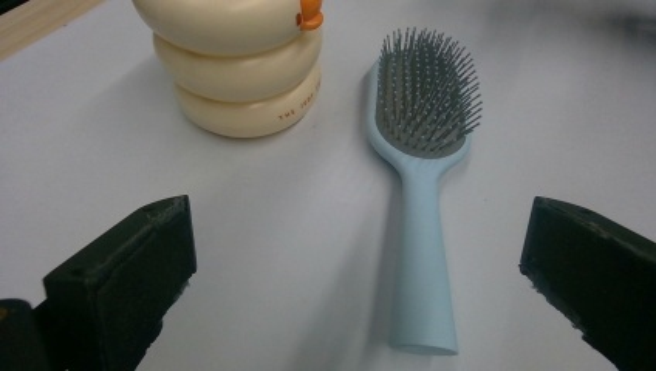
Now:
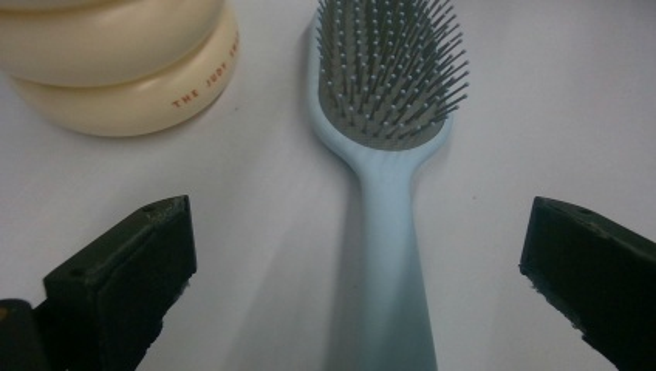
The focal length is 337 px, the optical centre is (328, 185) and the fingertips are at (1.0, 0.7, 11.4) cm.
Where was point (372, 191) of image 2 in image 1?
[410, 187]
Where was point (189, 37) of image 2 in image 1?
[293, 78]
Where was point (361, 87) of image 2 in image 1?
[406, 114]
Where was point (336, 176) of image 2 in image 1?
[383, 177]
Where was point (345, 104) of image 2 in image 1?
[394, 125]
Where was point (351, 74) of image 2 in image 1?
[400, 105]
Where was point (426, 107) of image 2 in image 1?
[451, 129]
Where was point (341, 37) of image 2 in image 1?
[394, 81]
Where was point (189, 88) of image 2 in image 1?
[289, 108]
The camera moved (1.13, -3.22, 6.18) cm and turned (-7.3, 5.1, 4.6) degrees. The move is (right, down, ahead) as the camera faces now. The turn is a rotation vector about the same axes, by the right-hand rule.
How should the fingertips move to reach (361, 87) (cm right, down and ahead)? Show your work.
Same point in image 1: (406, 114)
Lens distortion: small
With the camera's turn undone = (406, 114) rotated by (7.3, -5.1, -4.6) degrees = (369, 64)
Disparity in y = 64 − 87 = -23 px
Pixels from centre = 64 − 185 = -121 px
Depth = (focal length × move down − pixels from centre × move ahead) ÷ disparity = (337 × (-3.22) − (-121) × 6.18) ÷ (-23) = (-1085.14 − (-747.78)) ÷ (-23) = -337.36 ÷ (-23) = 14.7 cm
Right of the camera = (x − centre x) × depth ÷ focal length = (361 − 328) × 14.7 ÷ 337 = 1.4 cm
Down from the camera = (y − centre y) × depth ÷ focal length = (87 − 185) × 14.7 ÷ 337 = -4.3 cm
Offset = (right, down, depth) − fingertips = (1.4, -4.3, 14.7) − (1.0, 0.7, 11.4) = (0.4, -5.0, 3.3) cm
Between the fingers? no
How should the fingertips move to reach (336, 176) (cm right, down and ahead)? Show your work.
Same point in image 1: (383, 177)
Lens distortion: small
With the camera's turn undone = (383, 177) rotated by (7.3, -5.1, -4.6) degrees = (350, 131)
Disparity in y = 131 − 176 = -45 px
Pixels from centre = 131 − 185 = -54 px
Depth = (focal length × move down − pixels from centre × move ahead) ÷ disparity = (337 × (-3.22) − (-54) × 6.18) ÷ (-45) = (-1085.14 − (-333.72)) ÷ (-45) = -751.42 ÷ (-45) = 16.7 cm
Right of the camera = (x − centre x) × depth ÷ focal length = (336 − 328) × 16.7 ÷ 337 = 0.4 cm
Down from the camera = (y − centre y) × depth ÷ focal length = (176 − 185) × 16.7 ÷ 337 = -0.4 cm
Offset = (right, down, depth) − fingertips = (0.4, -0.4, 16.7) − (1.0, 0.7, 11.4) = (-0.6, -1.1, 5.3) cm
Between the fingers? no
